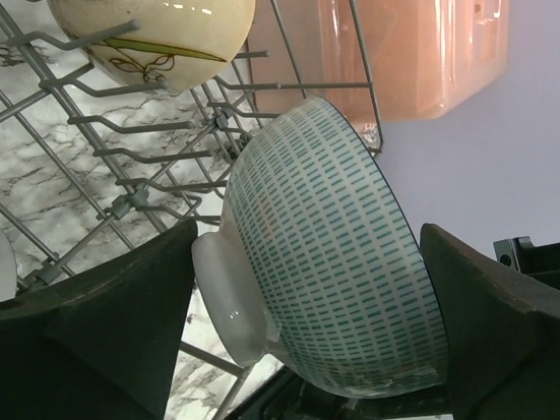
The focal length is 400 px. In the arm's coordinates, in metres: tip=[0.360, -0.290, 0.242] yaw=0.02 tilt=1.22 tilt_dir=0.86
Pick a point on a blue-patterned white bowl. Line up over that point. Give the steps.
Blue-patterned white bowl: at (325, 247)
Spot straight below the gripper: (18, 193)
Gap right in the picture ≈ -0.032 m (measured parallel to the ground, though from here the point appears right of the landing spot)
Gap up in the picture ≈ 0.005 m (measured parallel to the ground, though from here the point appears below the landing spot)
Picture right, in the arm's axes = (cos(yaw), sin(yaw)) = (cos(0.02), sin(0.02)) = (1.000, 0.020)
Picture up, in the arm's axes = (-sin(yaw), cos(yaw)) = (-0.020, 1.000)
Move = gap right × picture right + gap up × picture up = -0.032 × (1.000, 0.020) + 0.005 × (-0.020, 1.000) = (-0.032, 0.004) m
New position = tip + move = (0.360, -0.290) + (-0.032, 0.004) = (0.328, -0.286) m
Distance to move = √((-0.032)² + 0.004²) = 0.032 m
Lined up to begin with (within 0.02 m)? 0.032 ≥ 0.02, so no
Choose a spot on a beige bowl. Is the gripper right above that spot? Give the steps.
Beige bowl: at (152, 4)
Spot straight below the gripper: (18, 193)
Gap right in the picture ≈ 0.008 m
Gap up in the picture ≈ 0.100 m
Picture right, in the arm's axes = (cos(yaw), sin(yaw)) = (cos(0.02), sin(0.02)) = (1.000, 0.020)
Picture up, in the arm's axes = (-sin(yaw), cos(yaw)) = (-0.020, 1.000)
Move = gap right × picture right + gap up × picture up = 0.008 × (1.000, 0.020) + 0.100 × (-0.020, 1.000) = (0.006, 0.100) m
New position = tip + move = (0.360, -0.290) + (0.006, 0.100) = (0.366, -0.190) m
Distance to move = √(0.006² + 0.100²) = 0.100 m
Lined up (within 0.02 m)? 0.100 ≥ 0.02, so no
